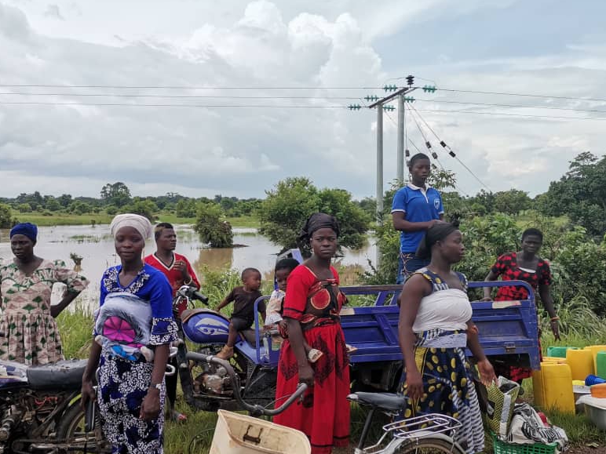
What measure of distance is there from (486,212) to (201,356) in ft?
33.0

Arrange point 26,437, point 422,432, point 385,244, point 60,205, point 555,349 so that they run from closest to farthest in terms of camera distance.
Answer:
1. point 422,432
2. point 26,437
3. point 555,349
4. point 385,244
5. point 60,205

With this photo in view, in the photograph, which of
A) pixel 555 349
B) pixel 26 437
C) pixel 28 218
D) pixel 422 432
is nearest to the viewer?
pixel 422 432

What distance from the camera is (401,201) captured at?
4737 mm

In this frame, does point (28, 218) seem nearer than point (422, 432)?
No

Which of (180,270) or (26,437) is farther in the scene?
(180,270)

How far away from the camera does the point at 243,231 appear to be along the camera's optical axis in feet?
179

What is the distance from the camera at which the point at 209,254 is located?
2782cm

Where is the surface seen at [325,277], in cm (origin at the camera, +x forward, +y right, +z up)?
(333, 14, -32)

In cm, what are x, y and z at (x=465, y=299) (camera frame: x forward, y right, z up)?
(305, 90, -41)

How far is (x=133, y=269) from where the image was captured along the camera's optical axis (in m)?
2.80

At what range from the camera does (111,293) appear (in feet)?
9.07

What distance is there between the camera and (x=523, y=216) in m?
18.5

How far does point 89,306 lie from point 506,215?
7.67 metres

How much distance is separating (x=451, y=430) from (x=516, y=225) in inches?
282

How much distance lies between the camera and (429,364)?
302 cm

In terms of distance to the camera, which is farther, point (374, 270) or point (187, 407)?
point (374, 270)

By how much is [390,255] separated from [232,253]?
2030 centimetres

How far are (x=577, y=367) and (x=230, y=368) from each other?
3.82 meters

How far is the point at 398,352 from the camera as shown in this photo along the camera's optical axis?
4106 mm

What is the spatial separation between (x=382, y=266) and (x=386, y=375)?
237 inches

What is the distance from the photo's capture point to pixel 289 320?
323 cm

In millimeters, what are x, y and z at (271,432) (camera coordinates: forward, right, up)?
(2137, -125, -830)
